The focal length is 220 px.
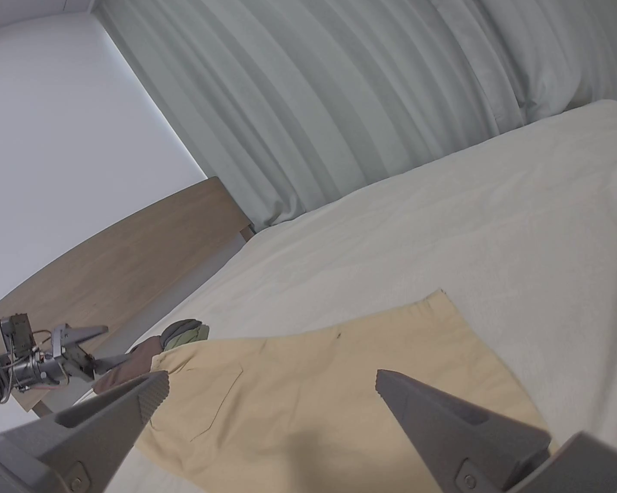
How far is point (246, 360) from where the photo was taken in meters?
0.28

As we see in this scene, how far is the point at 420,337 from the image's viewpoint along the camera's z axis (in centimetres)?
21.6

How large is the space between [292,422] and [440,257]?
29.3 centimetres

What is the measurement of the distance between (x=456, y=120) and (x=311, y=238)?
0.77 m

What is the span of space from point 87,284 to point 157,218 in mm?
470

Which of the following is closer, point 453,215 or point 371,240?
point 453,215

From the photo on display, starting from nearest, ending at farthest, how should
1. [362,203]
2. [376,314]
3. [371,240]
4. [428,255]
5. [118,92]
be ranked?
[376,314] < [428,255] < [371,240] < [362,203] < [118,92]

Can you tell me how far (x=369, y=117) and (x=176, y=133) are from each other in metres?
1.15

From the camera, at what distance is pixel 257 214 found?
1.32 metres

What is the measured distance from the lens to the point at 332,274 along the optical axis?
0.45 metres

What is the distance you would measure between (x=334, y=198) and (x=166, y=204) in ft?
2.91

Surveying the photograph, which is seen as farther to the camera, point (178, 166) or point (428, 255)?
point (178, 166)

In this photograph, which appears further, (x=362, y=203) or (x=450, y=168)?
(x=362, y=203)

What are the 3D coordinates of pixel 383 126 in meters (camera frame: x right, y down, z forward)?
(0.330, -0.508, 0.889)

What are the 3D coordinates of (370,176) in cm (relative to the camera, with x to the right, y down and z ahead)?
(29.8, -32.8, 104.1)

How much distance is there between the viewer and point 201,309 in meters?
0.65

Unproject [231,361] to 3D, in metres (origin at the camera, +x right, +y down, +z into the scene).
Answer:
(-0.109, 0.168, 0.287)

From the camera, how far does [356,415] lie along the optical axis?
0.515ft

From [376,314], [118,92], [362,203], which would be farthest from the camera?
[118,92]

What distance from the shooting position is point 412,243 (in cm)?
39.7

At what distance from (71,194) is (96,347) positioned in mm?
721

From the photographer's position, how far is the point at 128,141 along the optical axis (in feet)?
3.18

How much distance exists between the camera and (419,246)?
37.3cm
